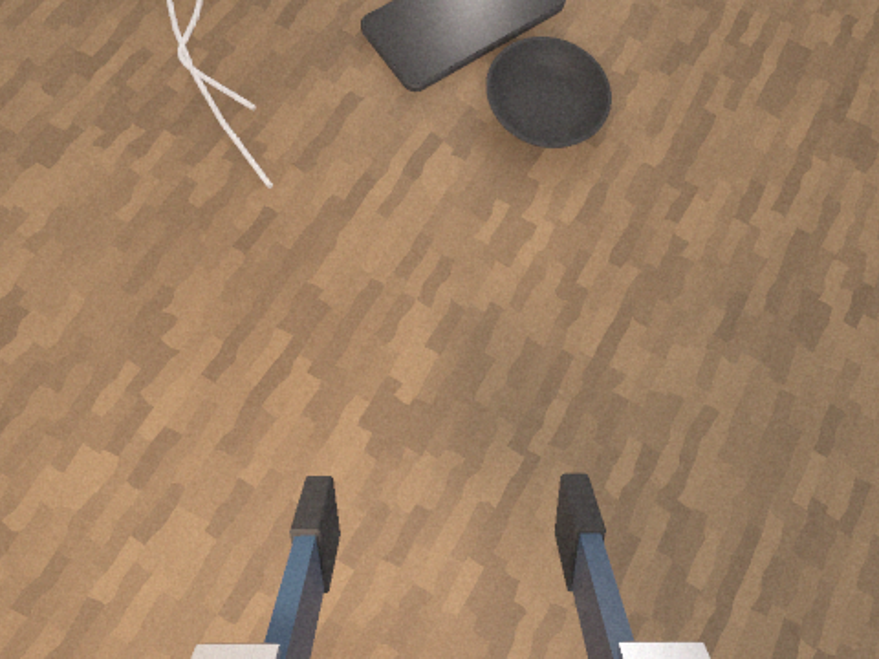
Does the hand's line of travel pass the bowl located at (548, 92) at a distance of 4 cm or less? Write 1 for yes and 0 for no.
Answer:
0
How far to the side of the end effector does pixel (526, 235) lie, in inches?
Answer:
It comes to 2.4 in to the right.
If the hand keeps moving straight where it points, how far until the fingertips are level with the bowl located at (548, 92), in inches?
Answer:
It's 14.6 in.
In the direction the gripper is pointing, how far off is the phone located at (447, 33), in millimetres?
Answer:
Roughly 391 mm ahead of the tips.
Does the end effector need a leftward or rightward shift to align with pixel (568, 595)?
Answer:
The answer is right.
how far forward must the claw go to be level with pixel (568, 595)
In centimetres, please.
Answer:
Approx. 13.1 cm.
